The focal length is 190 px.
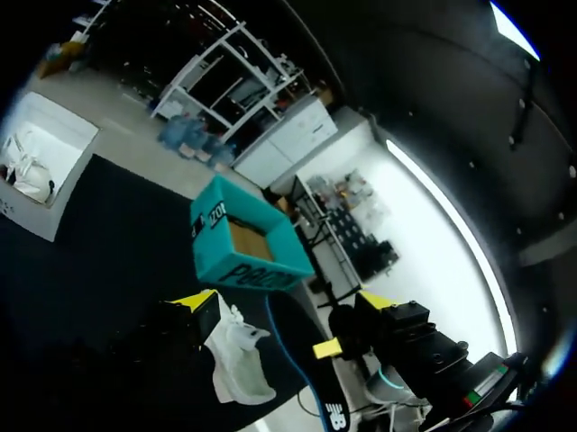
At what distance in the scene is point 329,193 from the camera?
3583 mm

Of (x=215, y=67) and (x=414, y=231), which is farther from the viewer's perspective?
(x=414, y=231)

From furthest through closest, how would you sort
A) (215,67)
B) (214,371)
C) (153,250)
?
(215,67) > (153,250) > (214,371)

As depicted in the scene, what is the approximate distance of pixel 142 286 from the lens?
296 mm

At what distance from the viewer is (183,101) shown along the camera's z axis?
2.13 m

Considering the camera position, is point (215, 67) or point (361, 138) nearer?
point (215, 67)

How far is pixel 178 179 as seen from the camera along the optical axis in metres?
1.78

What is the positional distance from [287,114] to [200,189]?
1882 millimetres

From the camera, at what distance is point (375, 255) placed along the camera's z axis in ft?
8.18

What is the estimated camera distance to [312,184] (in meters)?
3.82

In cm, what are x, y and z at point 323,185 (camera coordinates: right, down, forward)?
(67.5, -69.8, 368.4)

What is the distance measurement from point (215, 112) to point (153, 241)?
257.1 cm

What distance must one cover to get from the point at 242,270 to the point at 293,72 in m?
3.05

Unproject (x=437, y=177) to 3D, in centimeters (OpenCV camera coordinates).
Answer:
(230.5, -67.3, 223.7)

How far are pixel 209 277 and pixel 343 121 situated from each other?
3.85 metres

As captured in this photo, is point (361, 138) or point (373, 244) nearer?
point (373, 244)

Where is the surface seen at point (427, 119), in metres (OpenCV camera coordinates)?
(2.332, -1.716, 2.221)

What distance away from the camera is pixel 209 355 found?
1.056ft

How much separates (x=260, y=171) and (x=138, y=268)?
3.26 metres

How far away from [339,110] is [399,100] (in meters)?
1.37

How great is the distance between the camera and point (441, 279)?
2.11 m

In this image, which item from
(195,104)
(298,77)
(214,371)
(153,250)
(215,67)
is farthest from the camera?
(298,77)

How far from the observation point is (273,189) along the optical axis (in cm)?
379.5
